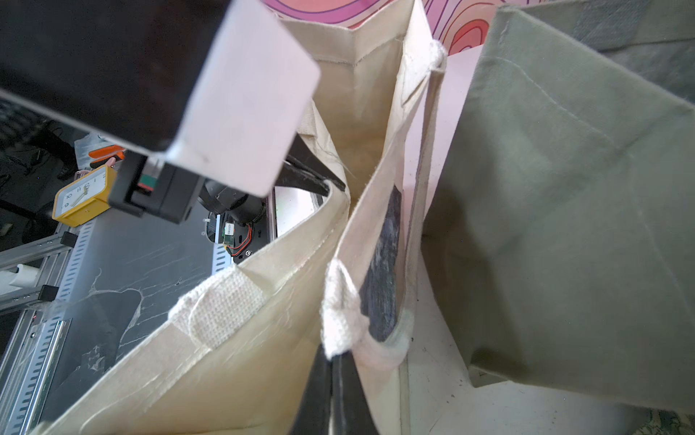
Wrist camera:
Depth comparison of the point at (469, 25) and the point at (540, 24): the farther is the point at (469, 25).
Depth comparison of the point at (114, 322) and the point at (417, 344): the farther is the point at (114, 322).
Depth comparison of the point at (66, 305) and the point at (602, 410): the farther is the point at (66, 305).
